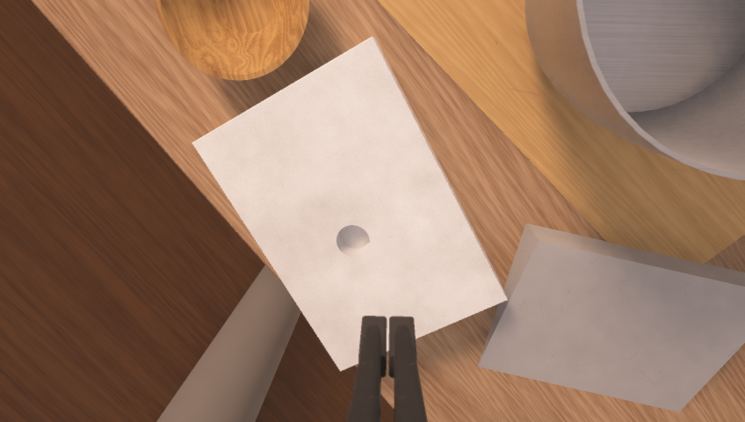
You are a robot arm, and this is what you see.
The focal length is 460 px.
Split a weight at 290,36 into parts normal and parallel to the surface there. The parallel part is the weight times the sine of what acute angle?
52 degrees
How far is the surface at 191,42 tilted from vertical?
38 degrees
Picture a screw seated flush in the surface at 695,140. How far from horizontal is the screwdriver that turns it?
6 degrees
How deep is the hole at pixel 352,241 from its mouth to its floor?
1.3 cm
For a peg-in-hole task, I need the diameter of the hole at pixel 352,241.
2.1 cm
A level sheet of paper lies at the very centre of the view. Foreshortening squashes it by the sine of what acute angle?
72 degrees
